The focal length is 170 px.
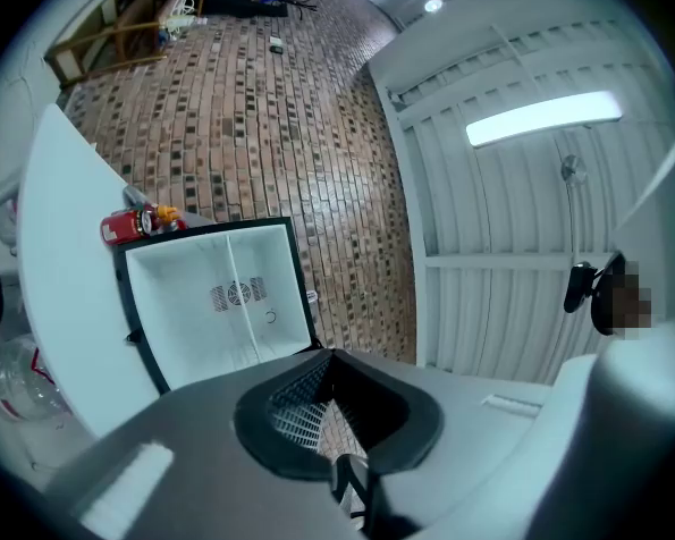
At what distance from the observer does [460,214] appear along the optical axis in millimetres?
1514

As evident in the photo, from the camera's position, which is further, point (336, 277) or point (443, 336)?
point (443, 336)

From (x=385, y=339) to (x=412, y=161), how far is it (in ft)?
6.449

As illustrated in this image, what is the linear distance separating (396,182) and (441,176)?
0.664 metres

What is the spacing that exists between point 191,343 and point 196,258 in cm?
29.6

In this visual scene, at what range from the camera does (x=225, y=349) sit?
19.74 inches

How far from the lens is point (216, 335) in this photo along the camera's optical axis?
1.660 ft

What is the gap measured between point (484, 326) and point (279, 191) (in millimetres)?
2245

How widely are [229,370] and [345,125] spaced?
1524 mm

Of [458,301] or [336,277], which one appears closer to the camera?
[336,277]

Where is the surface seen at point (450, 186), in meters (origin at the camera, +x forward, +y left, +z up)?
(1.506, -1.194, 0.866)

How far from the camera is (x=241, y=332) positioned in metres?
0.557

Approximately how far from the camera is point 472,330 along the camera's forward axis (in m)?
1.602

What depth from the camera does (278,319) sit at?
2.117 ft

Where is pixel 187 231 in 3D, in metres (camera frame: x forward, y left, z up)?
(0.318, 0.352, 0.089)

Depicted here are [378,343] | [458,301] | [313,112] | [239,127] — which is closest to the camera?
[239,127]

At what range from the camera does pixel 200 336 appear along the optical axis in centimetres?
47.2

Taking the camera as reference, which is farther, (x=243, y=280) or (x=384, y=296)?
(x=384, y=296)

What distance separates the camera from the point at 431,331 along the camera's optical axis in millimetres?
2015

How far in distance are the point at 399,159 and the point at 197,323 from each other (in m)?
1.902

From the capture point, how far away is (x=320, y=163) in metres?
0.916

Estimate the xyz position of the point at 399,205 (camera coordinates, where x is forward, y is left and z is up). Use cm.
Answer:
(139.7, -54.7, 55.8)

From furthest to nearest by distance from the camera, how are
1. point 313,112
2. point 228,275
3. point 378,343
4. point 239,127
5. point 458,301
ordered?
1. point 458,301
2. point 378,343
3. point 313,112
4. point 239,127
5. point 228,275
